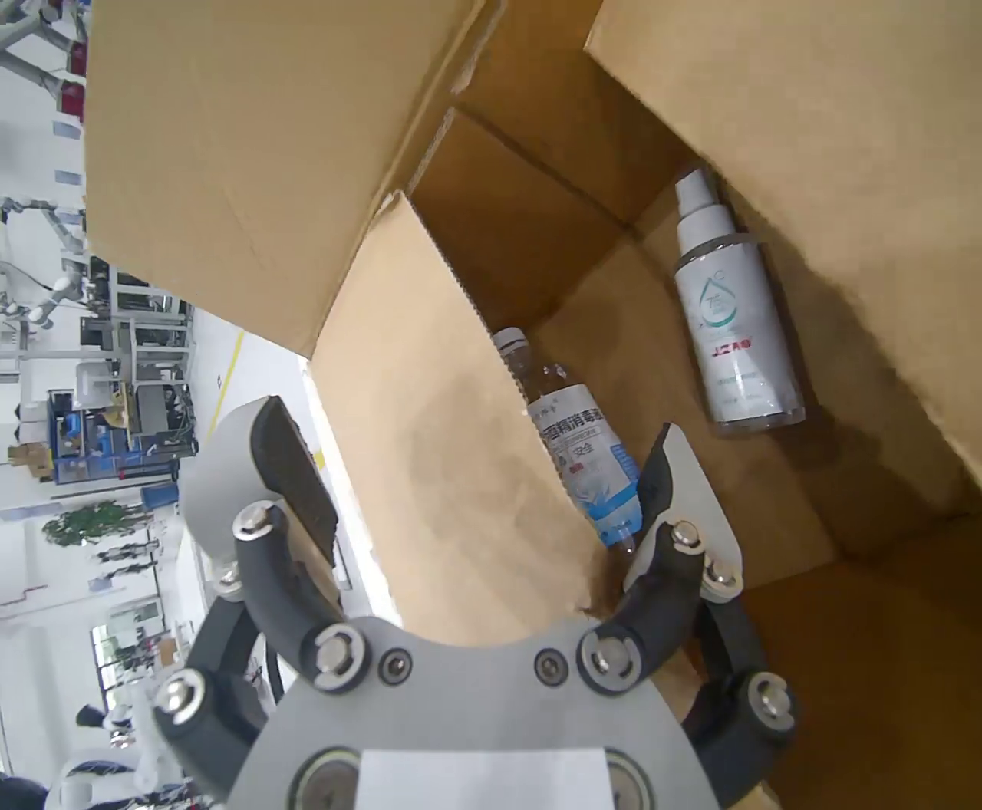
Question: Suppose you trimmed away the left half of the picture. Would most of the bottle located at (721, 279) remain?
Answer: Yes.

Question: Which half of the photo should I crop off to keep the part of the box located at (311, 181), right or left?
Answer: Right.

Question: Facing the lens head-on, would the box located at (311, 181) be off to your right or left?
Answer: Right.

Question: Which way should a virtual pan shift the view, left or right, so that the bottle located at (721, 279) drifts toward the centre?
Answer: Right.

